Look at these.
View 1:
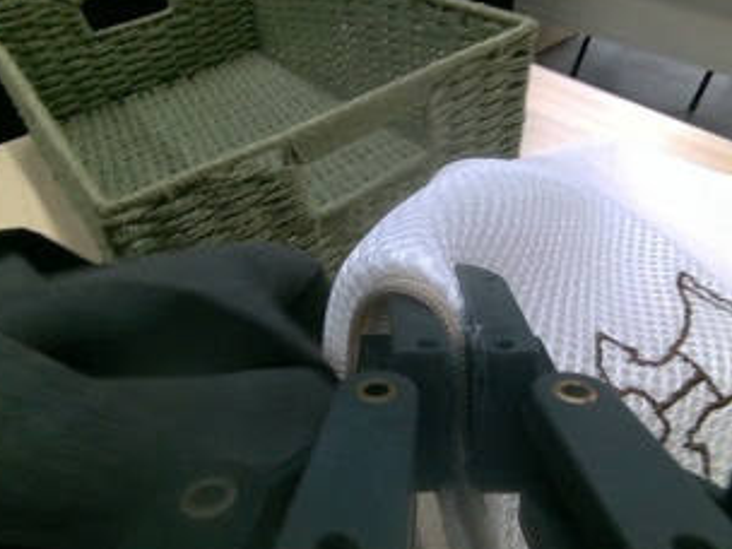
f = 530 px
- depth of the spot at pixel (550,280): 6.9 inches.
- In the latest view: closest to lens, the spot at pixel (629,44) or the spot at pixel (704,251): The spot at pixel (704,251).
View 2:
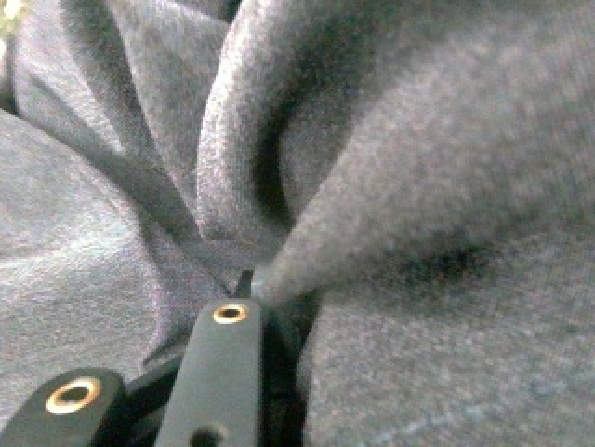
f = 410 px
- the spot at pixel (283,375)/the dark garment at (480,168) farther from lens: The spot at pixel (283,375).
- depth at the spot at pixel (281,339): 3.5 inches.
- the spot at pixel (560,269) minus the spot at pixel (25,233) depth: -4.5 inches.
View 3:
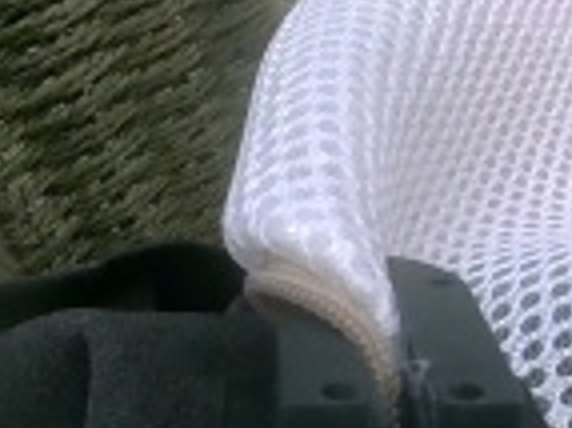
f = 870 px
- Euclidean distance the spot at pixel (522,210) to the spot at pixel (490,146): 0.5 inches.
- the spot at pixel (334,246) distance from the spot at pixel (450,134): 2.8 inches.
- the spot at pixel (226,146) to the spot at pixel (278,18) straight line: 1.6 inches.
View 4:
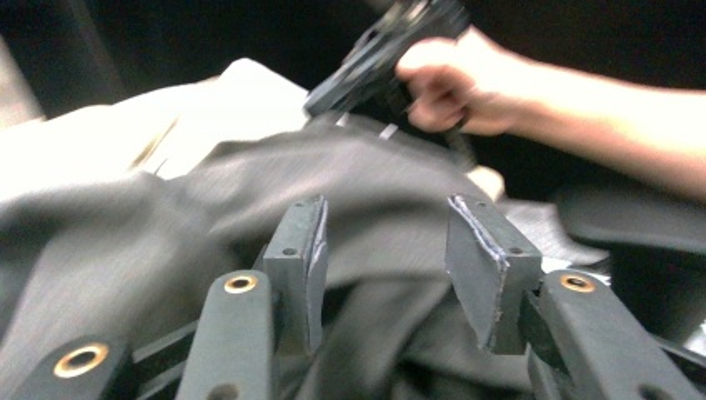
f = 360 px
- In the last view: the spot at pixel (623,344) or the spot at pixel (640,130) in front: The spot at pixel (623,344).
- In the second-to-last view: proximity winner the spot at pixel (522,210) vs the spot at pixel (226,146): The spot at pixel (522,210).
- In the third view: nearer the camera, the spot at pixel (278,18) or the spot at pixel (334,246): The spot at pixel (334,246).
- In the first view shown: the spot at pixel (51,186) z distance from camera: 17.9 inches.
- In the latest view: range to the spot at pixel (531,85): 11.7 inches.
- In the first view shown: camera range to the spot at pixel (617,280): 7.2 inches.
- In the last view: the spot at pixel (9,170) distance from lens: 14.5 inches.
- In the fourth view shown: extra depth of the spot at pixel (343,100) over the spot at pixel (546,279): 9.3 inches.
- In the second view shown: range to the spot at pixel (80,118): 6.8 inches.
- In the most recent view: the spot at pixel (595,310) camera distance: 2.4 inches.
